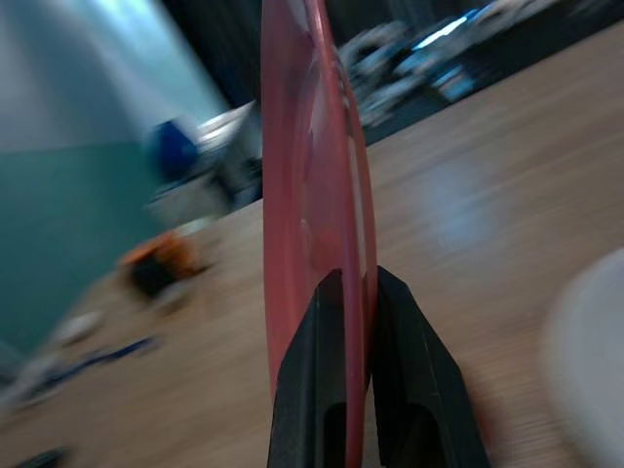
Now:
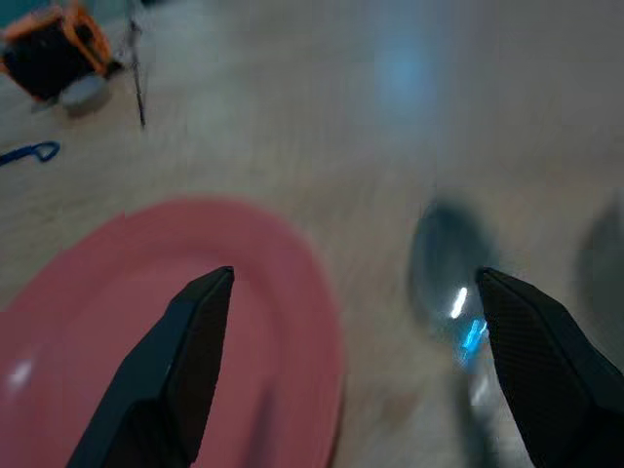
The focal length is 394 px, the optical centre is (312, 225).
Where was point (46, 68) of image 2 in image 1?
[148, 280]
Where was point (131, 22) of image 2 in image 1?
[206, 234]
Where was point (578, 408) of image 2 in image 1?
on the gripper
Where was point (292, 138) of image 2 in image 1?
hidden
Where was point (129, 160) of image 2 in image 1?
[205, 346]
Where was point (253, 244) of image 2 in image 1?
hidden
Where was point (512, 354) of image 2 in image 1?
on the gripper
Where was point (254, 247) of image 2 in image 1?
hidden
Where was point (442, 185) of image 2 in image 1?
hidden
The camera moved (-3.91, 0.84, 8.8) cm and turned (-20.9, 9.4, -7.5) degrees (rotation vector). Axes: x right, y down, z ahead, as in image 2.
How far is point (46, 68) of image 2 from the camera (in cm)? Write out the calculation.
In image 1: (148, 280)
Lens distortion: small
With the camera's turn undone = (148, 280) rotated by (20.9, -9.4, 7.5) degrees = (63, 103)
Shift in y = 103 - 68 = 35 px
Pixels from centre = 103 - 225 = -122 px
Depth = (focal length * move down - pixels from centre * move ahead) / shift = (394 * 0.84 - (-122) * 8.8) / 35 = (330.96 - (-1073.6)) / 35 = 1404.56 / 35 = 40.1 cm
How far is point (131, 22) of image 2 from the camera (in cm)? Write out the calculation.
In image 1: (206, 234)
Lens distortion: small
With the camera's turn undone = (206, 234) rotated by (20.9, -9.4, 7.5) degrees = (132, 59)
Shift in y = 59 - 22 = 37 px
Pixels from centre = 59 - 225 = -166 px
Depth = (focal length * move down - pixels from centre * move ahead) / shift = (394 * 0.84 - (-166) * 8.8) / 37 = (330.96 - (-1460.8)) / 37 = 1791.76 / 37 = 48.4 cm
